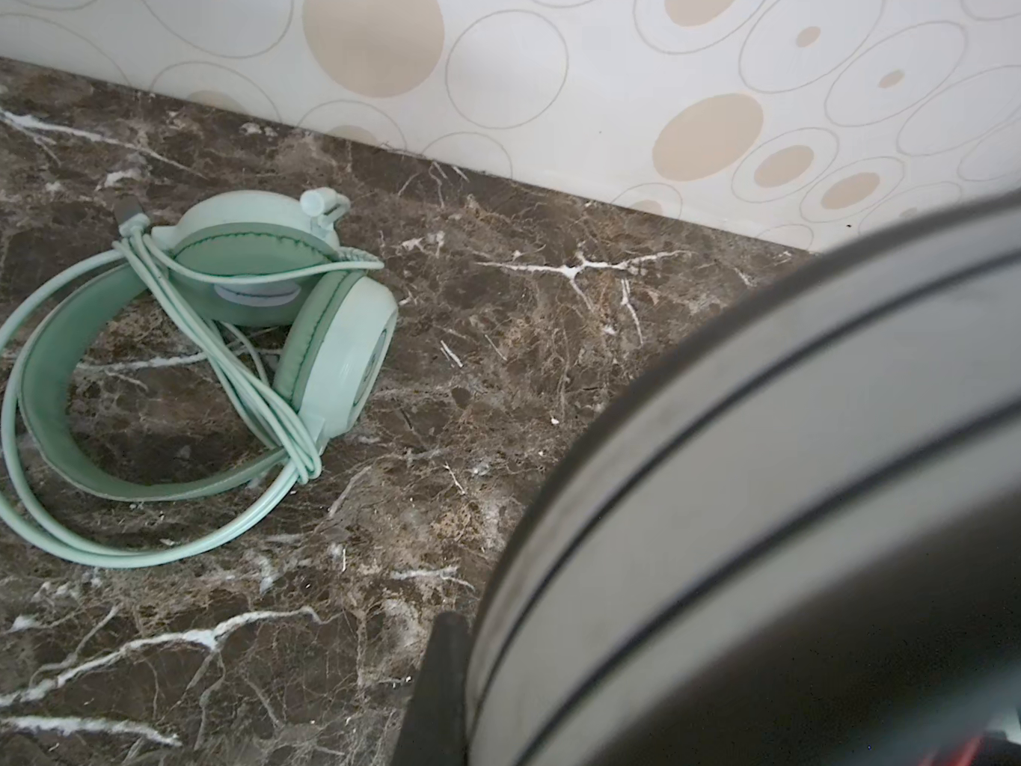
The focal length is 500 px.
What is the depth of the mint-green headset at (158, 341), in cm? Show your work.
True size ≈ 17.5 cm
Endpoints: (81, 262), (295, 483)
Size in the image = √((295 - 81)² + (483 - 262)²) = 308 px
Depth = focal length · true size / size in the image = 500 · 17.5 / 308 = 28.4 cm
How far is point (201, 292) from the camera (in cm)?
29.6
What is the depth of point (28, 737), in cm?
24.8
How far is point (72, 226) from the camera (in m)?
0.341
